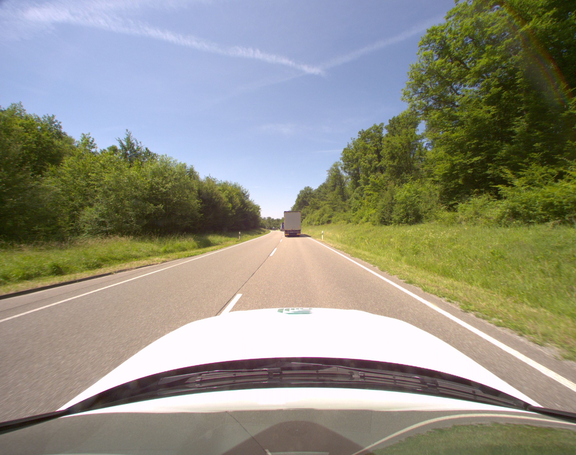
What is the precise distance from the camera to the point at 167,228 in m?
24.5

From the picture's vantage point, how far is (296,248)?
1544 cm

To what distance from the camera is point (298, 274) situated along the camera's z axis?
6952mm

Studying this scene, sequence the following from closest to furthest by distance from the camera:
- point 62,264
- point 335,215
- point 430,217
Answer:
point 62,264
point 430,217
point 335,215

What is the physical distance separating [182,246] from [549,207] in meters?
21.4

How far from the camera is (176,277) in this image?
6851 millimetres

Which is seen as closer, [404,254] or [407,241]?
[404,254]

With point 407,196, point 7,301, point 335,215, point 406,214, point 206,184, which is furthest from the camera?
point 335,215

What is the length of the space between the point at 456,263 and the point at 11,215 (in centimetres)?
2213

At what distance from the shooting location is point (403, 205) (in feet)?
62.0

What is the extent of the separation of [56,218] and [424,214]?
28.1 m

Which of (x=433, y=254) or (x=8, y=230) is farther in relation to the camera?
(x=8, y=230)

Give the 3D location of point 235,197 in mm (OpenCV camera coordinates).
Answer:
(-12045, -5951, 45469)

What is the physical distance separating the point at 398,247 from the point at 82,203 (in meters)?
24.3

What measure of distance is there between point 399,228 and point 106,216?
2466cm

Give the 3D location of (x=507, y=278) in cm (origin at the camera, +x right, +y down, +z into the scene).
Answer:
(541, 130, 540)

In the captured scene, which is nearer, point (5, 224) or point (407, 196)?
point (5, 224)

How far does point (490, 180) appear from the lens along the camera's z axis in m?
16.4

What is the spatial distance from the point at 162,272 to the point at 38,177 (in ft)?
66.1

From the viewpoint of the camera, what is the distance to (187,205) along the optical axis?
888 inches

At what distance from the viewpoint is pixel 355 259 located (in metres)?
9.83

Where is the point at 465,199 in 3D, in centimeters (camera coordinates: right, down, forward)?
(1331, -201, 1649)

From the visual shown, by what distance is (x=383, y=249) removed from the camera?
42.6 feet
